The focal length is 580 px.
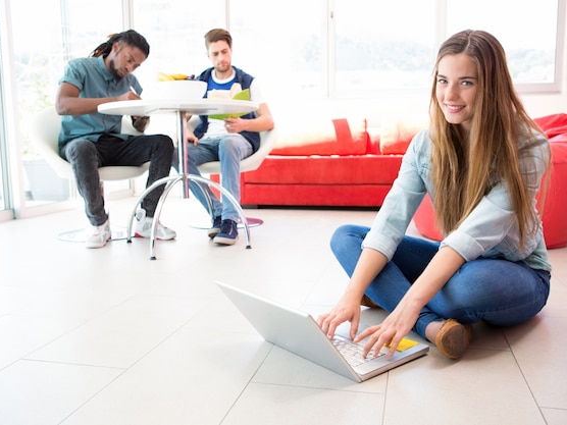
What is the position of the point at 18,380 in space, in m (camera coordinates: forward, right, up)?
(1.27, -0.58, -0.37)

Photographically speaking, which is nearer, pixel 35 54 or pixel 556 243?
pixel 556 243

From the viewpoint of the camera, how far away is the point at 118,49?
289 centimetres

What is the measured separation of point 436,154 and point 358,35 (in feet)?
12.9

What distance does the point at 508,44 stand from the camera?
15.9ft

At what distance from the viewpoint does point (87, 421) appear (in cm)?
107

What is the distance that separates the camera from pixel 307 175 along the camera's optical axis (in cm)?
422

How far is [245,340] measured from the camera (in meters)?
1.50

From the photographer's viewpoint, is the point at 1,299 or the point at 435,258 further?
the point at 1,299

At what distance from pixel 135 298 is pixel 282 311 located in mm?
878

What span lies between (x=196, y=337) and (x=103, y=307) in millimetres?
440

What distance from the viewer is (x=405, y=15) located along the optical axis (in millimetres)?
4963

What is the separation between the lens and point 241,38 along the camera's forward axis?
5.24m

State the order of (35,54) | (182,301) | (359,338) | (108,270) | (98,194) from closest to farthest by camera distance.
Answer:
(359,338) → (182,301) → (108,270) → (98,194) → (35,54)

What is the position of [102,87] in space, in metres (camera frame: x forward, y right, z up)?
(2.96, -0.93, 0.64)

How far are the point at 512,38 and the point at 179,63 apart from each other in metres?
2.90

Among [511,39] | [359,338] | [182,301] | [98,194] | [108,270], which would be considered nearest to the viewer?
[359,338]

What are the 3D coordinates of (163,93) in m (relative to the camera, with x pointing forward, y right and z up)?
(2.56, -0.53, 0.53)

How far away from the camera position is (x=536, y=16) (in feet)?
15.5

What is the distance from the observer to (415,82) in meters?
5.06

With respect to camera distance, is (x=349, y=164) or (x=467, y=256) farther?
(x=349, y=164)

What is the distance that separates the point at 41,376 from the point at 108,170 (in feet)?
5.72

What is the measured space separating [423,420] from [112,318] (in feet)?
3.28
